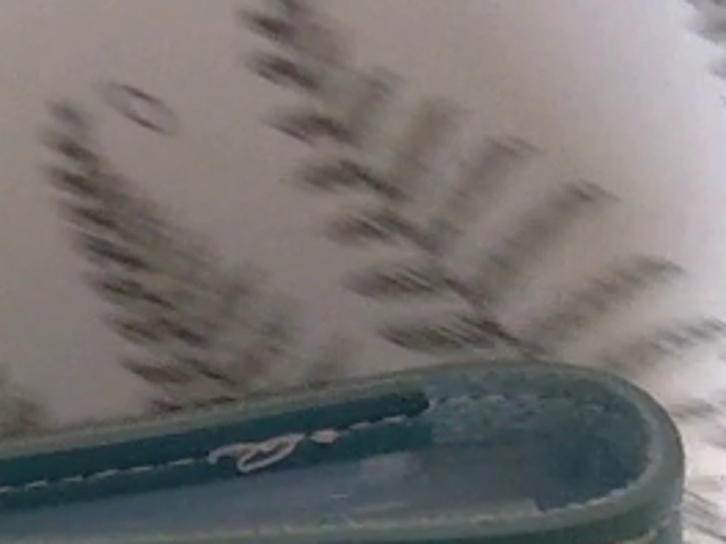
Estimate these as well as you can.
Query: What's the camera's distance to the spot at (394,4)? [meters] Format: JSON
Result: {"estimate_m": 0.084}
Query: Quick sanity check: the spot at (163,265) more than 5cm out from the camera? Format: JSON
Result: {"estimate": true}
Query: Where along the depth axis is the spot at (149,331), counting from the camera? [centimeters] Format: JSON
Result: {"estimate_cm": 8.8}
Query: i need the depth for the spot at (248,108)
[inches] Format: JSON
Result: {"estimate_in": 3.3}
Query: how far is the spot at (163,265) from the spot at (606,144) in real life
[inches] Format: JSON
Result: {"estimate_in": 1.5}
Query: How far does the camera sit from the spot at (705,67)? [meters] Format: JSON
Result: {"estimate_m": 0.091}
